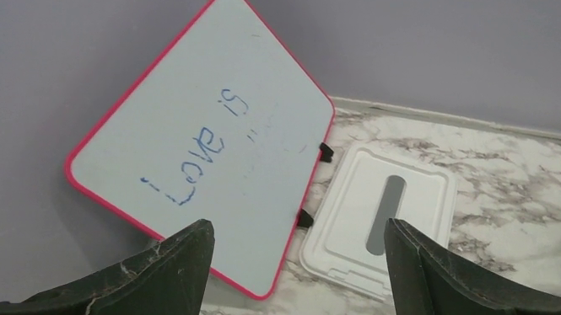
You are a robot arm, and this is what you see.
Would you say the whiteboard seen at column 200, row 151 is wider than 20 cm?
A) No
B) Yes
B

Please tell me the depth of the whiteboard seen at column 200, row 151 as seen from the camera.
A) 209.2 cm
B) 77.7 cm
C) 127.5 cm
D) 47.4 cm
D

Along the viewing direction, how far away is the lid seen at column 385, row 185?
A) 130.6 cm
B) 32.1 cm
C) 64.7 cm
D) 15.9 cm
C

